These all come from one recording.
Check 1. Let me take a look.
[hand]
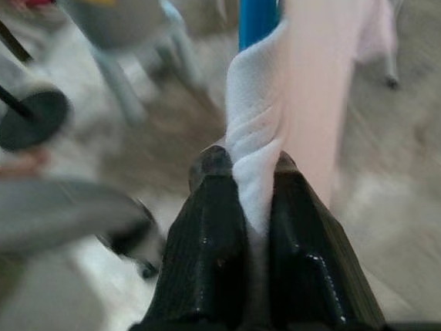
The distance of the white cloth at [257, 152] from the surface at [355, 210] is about 902 mm.
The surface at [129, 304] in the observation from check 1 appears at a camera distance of 868 mm.
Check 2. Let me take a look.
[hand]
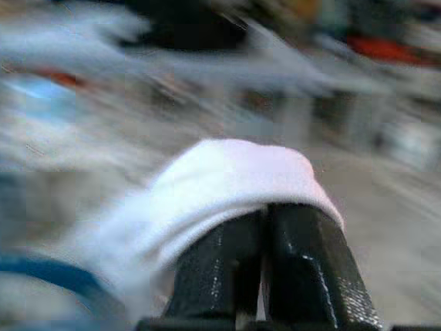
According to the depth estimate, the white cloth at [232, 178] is 73 mm from the camera.
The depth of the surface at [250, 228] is 64 mm.
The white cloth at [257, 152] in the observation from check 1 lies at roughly 67 mm from the camera.
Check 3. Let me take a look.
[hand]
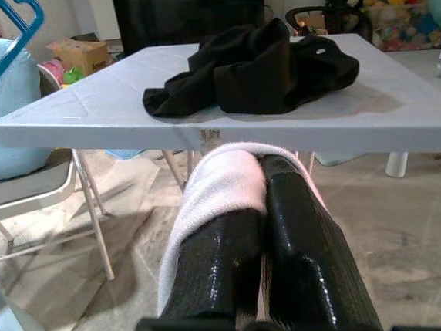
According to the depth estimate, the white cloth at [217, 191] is 69 mm from the camera.
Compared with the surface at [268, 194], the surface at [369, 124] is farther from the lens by 350 mm.
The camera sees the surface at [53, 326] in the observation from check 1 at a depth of 872 mm.
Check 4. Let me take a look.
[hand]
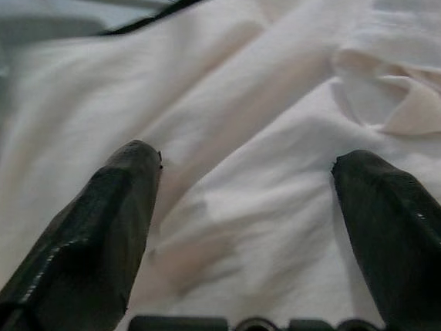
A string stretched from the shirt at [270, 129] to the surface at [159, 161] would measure 38 mm.
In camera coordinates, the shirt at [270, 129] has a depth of 105 mm.
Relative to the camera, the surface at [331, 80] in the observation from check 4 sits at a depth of 110 mm.
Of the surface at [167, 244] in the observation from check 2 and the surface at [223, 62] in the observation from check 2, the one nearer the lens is the surface at [167, 244] in the observation from check 2.
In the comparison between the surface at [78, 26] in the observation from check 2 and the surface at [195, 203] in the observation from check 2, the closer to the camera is the surface at [195, 203] in the observation from check 2.
